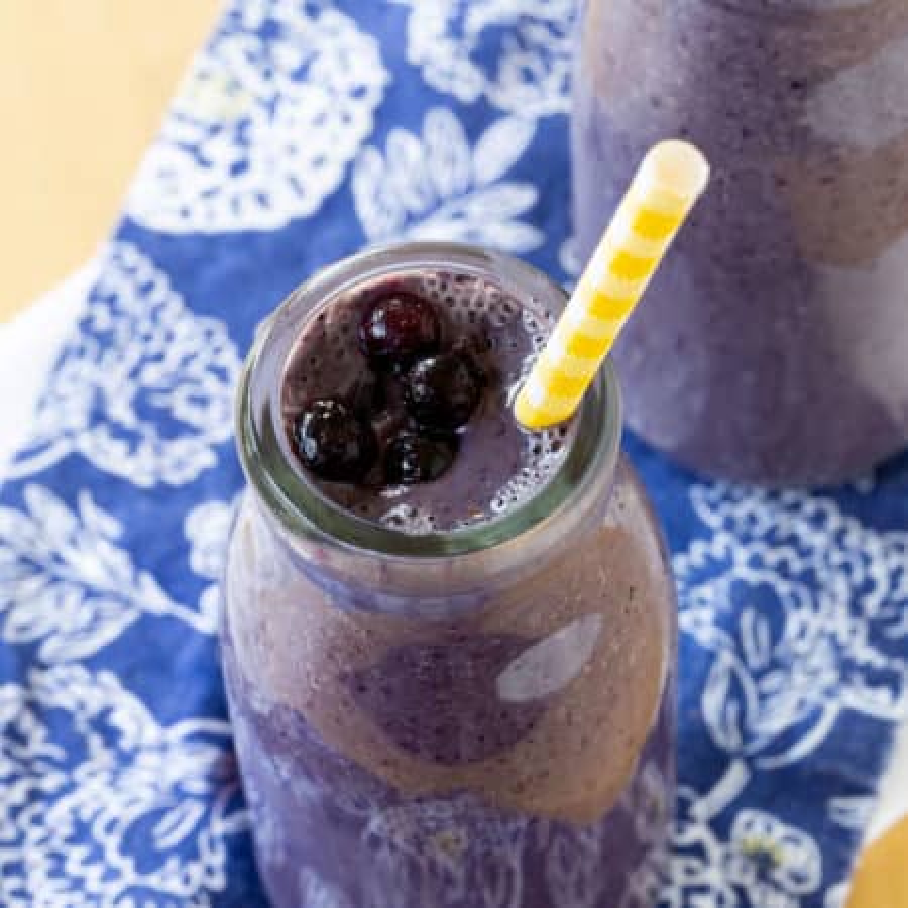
The span of the pile of blueberry at pixel column 420, row 398 along its longest direction is 2.7 cm.
To fit around the bottle mouth at pixel column 358, row 529, the fingers should spread 5.4 cm.
Width-wise, the blueberry at pixel column 333, row 440 comes in at 1.2 cm.
The distance from the camera to the bottle mouth at pixel column 358, row 529 comes out to 38.7 cm.
